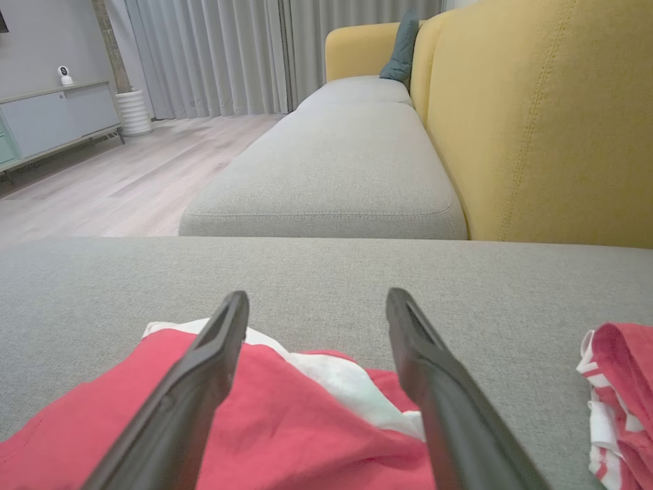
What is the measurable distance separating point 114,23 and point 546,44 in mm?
4097

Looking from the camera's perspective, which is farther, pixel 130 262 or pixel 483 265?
pixel 130 262

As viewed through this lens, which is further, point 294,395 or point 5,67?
point 5,67

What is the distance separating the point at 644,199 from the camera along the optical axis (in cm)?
47.3

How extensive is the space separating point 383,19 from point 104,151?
2732 millimetres

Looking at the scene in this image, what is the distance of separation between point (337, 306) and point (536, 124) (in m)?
0.377

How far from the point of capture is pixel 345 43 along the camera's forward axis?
258.3 cm

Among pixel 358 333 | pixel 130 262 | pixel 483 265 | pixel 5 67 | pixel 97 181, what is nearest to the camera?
pixel 358 333

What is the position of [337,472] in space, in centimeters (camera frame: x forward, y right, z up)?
(15.3, 0.5, -10.8)

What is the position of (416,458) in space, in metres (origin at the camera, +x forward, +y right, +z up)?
(0.165, 0.045, -0.108)

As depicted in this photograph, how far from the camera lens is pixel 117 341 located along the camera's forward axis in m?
0.293

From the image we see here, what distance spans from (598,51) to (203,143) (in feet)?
8.954

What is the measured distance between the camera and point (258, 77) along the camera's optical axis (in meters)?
3.631

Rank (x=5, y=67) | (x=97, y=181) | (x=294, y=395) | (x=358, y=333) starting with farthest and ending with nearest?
(x=5, y=67), (x=97, y=181), (x=358, y=333), (x=294, y=395)

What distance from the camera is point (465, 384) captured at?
2.80 inches

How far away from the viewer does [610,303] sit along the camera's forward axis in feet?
1.015

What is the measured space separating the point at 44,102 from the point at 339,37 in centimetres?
207.1

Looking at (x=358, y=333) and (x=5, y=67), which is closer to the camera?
(x=358, y=333)

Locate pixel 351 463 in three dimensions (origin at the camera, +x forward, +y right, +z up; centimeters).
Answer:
(15.7, 1.2, -10.6)

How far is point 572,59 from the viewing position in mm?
426

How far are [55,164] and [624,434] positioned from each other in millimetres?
3321

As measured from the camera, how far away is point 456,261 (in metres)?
0.388

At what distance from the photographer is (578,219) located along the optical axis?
50.1 centimetres
